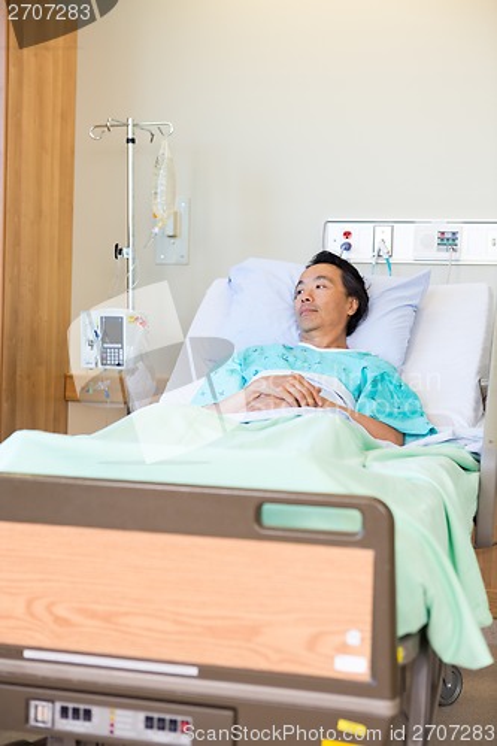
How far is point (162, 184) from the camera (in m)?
3.389
